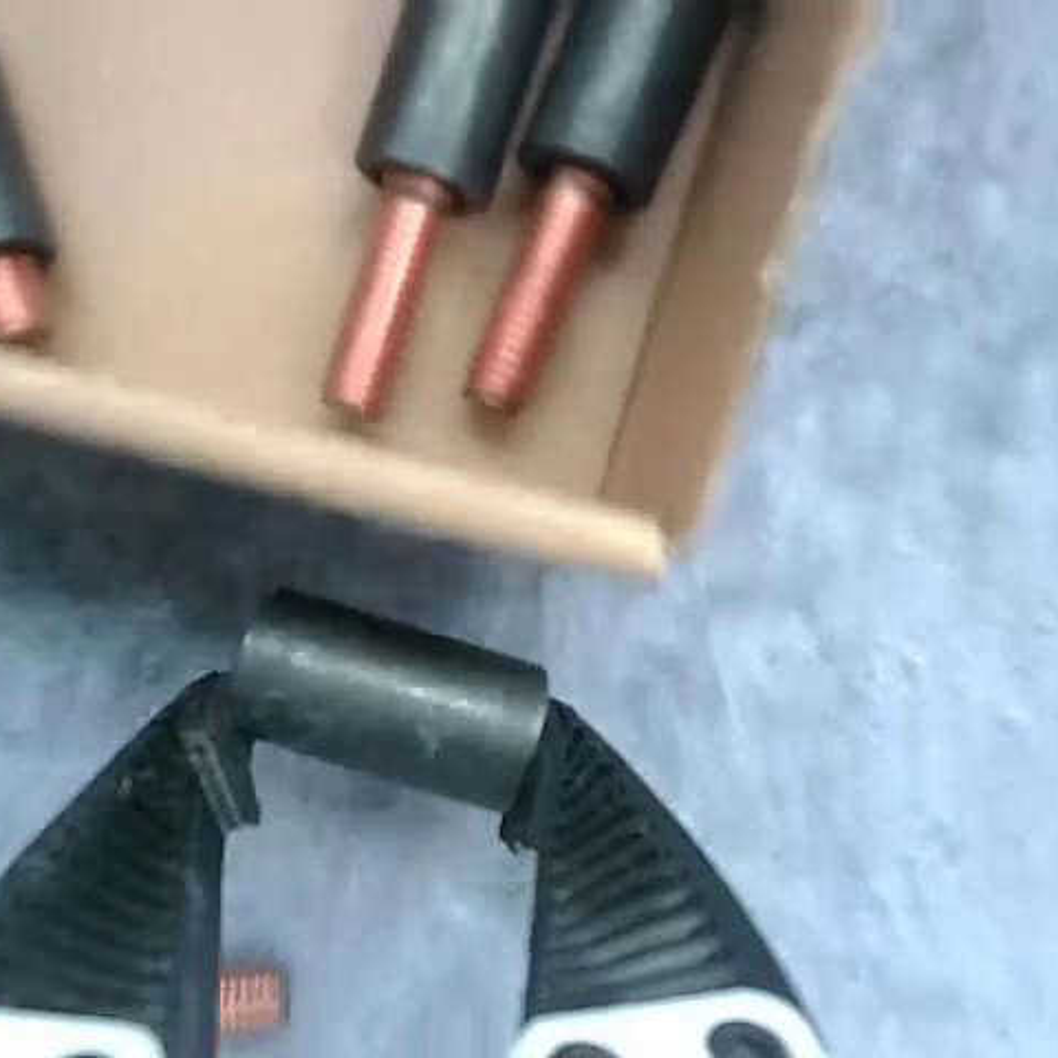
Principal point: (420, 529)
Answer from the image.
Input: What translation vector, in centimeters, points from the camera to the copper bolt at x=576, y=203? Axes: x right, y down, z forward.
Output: [1.9, -4.0, 12.3]
